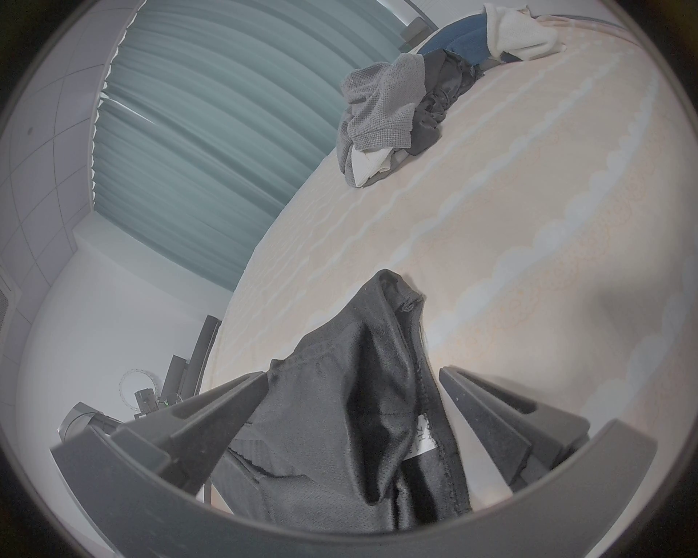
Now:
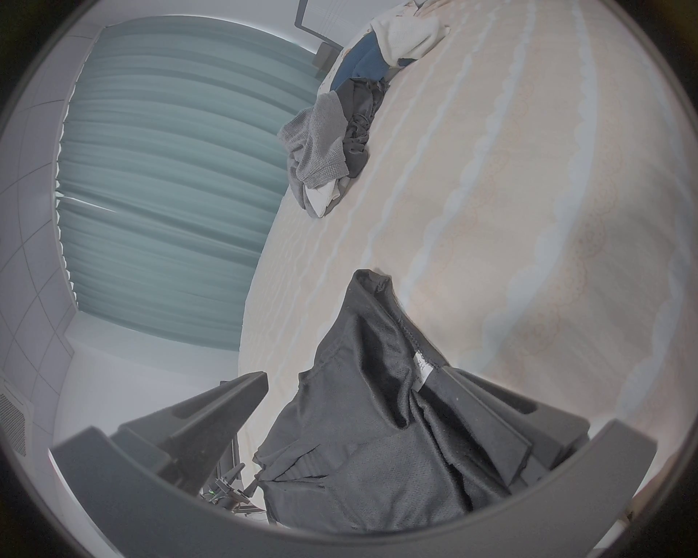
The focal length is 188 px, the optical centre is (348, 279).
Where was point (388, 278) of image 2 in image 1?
[421, 298]
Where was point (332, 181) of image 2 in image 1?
[386, 149]
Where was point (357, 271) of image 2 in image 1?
[382, 271]
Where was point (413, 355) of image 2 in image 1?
[418, 415]
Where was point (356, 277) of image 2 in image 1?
[379, 277]
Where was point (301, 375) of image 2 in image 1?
[274, 362]
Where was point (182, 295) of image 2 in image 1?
[196, 223]
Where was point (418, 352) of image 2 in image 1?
[424, 416]
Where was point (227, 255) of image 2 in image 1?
[251, 197]
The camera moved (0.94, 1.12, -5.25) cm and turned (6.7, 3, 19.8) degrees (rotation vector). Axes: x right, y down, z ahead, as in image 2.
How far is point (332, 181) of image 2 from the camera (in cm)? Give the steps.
Match in image 1: (386, 149)
Lens distortion: too large to triangulate
Estimated depth ≈ 27.5 cm
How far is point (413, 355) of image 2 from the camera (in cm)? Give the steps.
Match in image 1: (418, 415)
Lens distortion: too large to triangulate
Estimated depth ≈ 13.1 cm
